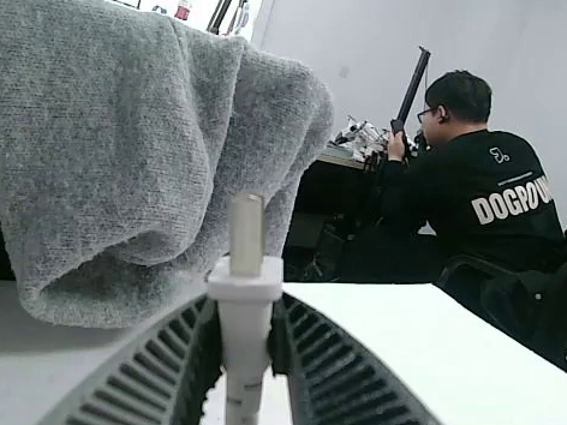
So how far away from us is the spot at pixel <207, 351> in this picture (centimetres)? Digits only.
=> 11.6
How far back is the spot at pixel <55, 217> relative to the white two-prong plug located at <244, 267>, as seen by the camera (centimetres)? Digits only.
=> 20.4
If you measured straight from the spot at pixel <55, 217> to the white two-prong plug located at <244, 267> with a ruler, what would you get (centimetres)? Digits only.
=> 24.2
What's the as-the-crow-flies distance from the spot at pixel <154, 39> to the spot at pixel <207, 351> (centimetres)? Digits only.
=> 27.3
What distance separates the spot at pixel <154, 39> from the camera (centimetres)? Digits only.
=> 34.0
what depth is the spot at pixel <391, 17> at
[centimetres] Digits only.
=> 264.6
